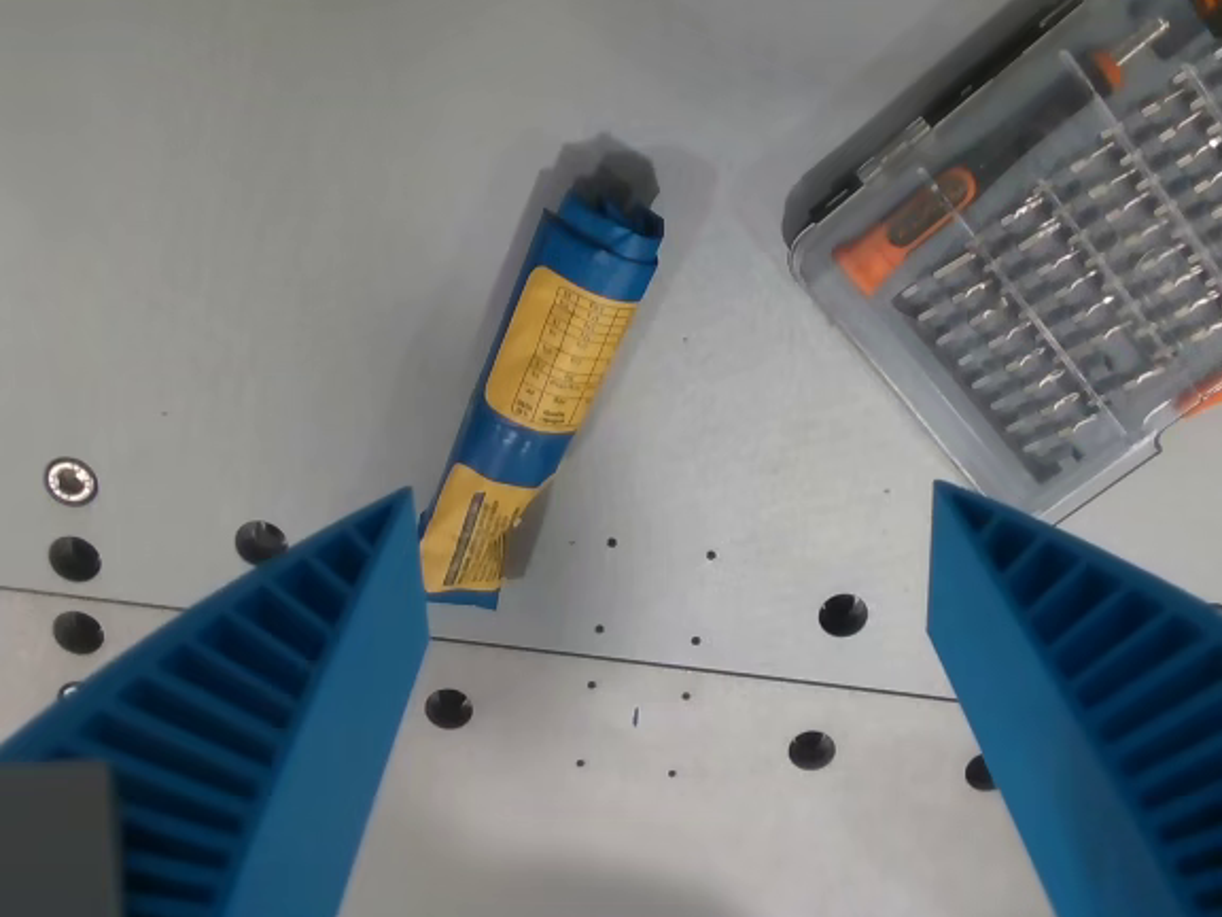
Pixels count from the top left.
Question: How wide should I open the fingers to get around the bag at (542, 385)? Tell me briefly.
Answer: Probably around 0.035 m.

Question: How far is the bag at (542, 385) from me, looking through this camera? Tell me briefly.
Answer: 0.398 m, roughly.

